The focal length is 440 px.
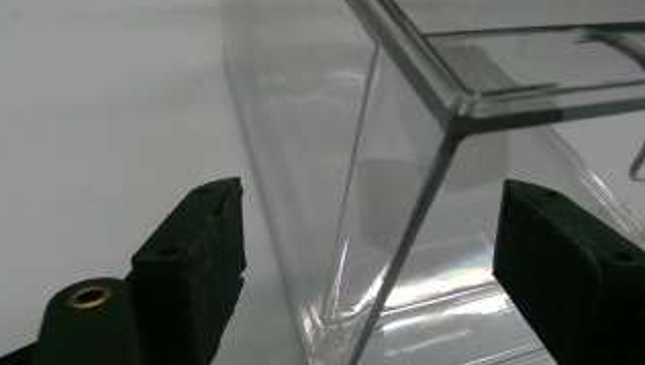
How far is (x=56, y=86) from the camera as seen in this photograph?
224 millimetres

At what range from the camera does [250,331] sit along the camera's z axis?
5.97 inches

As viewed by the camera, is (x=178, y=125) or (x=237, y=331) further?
(x=178, y=125)

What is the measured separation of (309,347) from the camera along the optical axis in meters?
0.150

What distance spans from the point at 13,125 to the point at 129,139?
0.053 metres

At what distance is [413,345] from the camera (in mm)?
156

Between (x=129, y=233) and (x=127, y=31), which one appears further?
(x=127, y=31)

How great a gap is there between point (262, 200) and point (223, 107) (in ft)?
0.214

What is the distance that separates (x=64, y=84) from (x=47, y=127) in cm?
3.2

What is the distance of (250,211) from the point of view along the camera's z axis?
185 mm

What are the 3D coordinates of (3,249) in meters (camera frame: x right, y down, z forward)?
(-0.117, 0.025, 0.162)

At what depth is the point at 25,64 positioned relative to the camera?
0.233 metres

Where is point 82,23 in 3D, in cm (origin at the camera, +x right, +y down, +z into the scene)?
(-14.2, -9.4, 26.3)

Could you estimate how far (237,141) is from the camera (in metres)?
0.211

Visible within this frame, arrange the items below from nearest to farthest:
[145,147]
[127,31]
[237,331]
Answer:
[237,331] < [145,147] < [127,31]

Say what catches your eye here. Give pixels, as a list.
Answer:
- clear box (464, 94)

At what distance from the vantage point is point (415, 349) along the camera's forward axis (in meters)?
0.155

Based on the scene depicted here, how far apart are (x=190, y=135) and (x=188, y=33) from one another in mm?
90
